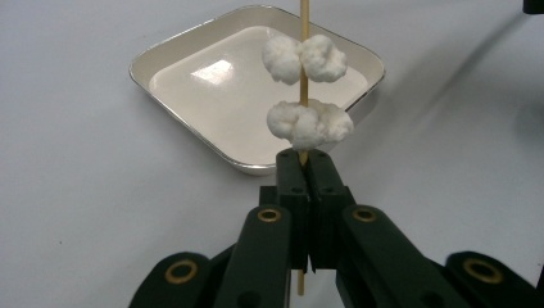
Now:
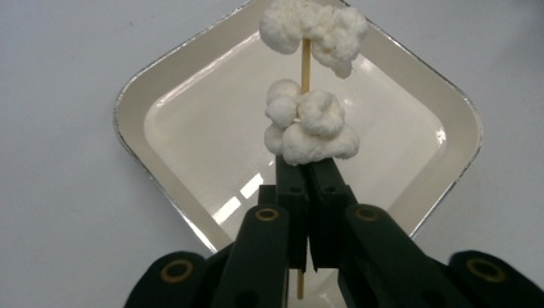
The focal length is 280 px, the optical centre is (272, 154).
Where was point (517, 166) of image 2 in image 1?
[422, 97]
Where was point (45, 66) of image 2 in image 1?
[83, 59]
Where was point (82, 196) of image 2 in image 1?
[102, 124]
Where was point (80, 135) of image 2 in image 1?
[104, 92]
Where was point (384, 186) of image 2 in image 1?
hidden
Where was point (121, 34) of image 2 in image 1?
[137, 42]
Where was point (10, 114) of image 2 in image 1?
[57, 84]
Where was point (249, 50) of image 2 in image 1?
[225, 45]
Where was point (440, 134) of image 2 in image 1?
[362, 80]
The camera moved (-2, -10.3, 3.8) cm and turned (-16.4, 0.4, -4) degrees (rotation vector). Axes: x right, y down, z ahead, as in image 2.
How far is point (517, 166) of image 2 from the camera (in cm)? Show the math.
Match in image 1: (422, 97)
Lens distortion: small
Without the rotation = (422, 97) rotated by (16.4, -0.4, 4) degrees = (442, 19)
Disparity in y = 19 - 166 = -147 px
Pixels from centre = 19 - 154 = -135 px
Depth = (focal length · move down - pixels from centre · move ahead) / disparity = (280 · (-10.3) - (-135) · 3.8) / (-147) = (-2884 - (-513)) / (-147) = -2371 / (-147) = 16.1 cm
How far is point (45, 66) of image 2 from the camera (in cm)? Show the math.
Match in image 1: (83, 59)
Lens distortion: small
Without the rotation = (83, 59) rotated by (16.4, -0.4, 4) degrees = (60, -60)
Disparity in y = -60 - 66 = -126 px
Pixels from centre = -60 - 154 = -214 px
Depth = (focal length · move down - pixels from centre · move ahead) / disparity = (280 · (-10.3) - (-214) · 3.8) / (-126) = (-2884 - (-813.2)) / (-126) = -2070.8 / (-126) = 16.4 cm
